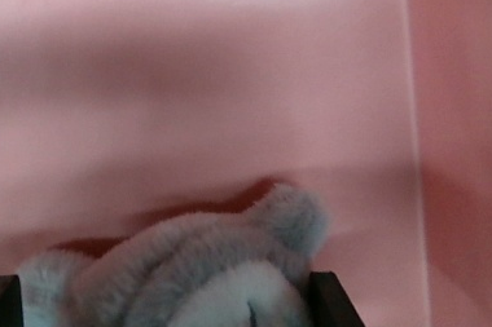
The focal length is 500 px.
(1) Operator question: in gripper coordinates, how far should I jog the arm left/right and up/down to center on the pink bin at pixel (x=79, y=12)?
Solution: Shift 28 millimeters left and 89 millimeters up.
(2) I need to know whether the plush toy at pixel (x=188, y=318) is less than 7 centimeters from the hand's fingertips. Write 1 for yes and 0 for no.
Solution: 1
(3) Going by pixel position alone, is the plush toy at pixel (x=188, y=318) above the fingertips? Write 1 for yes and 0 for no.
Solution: 0.
